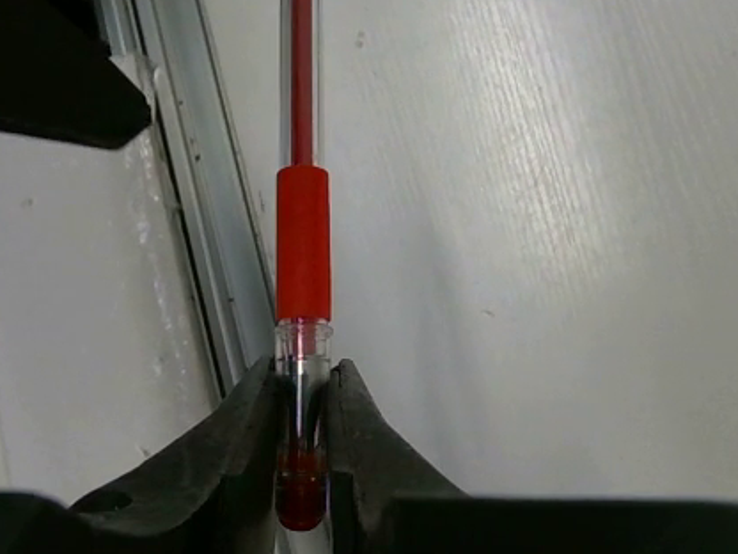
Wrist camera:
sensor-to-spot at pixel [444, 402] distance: 358 millimetres.
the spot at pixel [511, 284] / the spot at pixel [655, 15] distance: 149 millimetres.
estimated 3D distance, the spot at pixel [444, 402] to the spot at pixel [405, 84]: 169 millimetres.
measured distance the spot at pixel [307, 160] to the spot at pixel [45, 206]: 345 millimetres.
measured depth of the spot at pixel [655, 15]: 347 millimetres.
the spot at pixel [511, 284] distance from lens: 354 millimetres.
